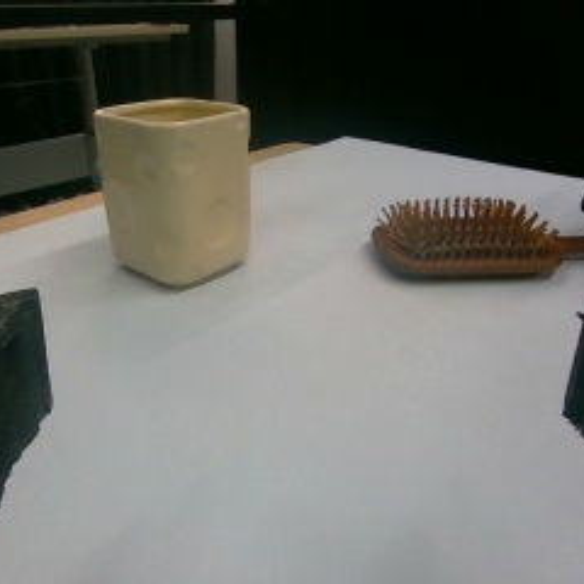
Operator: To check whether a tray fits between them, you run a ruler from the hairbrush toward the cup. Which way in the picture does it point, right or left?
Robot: Left
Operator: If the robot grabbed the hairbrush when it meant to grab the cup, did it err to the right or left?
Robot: Right
